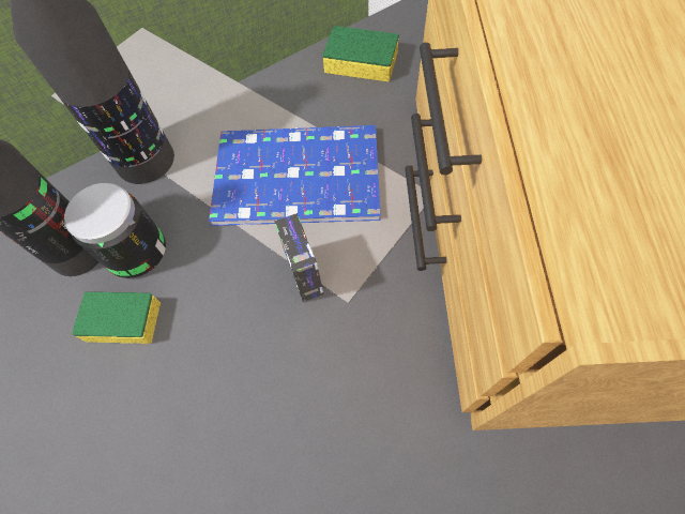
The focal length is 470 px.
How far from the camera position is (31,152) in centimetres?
103.2

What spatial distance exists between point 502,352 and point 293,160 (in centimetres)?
42.9

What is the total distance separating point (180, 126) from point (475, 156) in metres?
0.52

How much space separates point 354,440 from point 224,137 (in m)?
0.47

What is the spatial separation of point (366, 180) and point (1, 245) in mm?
517

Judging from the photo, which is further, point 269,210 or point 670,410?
point 269,210

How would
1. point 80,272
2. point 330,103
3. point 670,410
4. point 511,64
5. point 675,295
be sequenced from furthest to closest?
point 330,103
point 80,272
point 670,410
point 511,64
point 675,295

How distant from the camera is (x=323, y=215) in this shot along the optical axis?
644 mm

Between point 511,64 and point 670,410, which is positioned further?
point 670,410

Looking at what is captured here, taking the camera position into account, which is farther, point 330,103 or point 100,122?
point 330,103

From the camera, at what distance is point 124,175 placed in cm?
68.0

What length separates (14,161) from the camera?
48.4 centimetres

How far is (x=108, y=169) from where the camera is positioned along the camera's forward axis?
71.3cm

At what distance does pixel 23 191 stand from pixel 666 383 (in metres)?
0.60

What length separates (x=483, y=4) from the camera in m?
0.40

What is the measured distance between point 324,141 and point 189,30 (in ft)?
1.82

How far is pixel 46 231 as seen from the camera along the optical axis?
54.7cm

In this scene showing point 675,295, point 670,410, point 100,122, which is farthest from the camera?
point 100,122

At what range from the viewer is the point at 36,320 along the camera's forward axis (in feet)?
1.99

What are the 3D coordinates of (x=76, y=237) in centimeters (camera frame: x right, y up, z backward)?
(-30.3, 2.3, -53.9)

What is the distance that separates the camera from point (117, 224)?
1.771 feet

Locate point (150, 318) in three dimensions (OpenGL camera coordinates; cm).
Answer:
(-23.6, -7.5, -58.1)

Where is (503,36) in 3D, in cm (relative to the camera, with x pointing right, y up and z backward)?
(13.0, 17.8, -38.3)
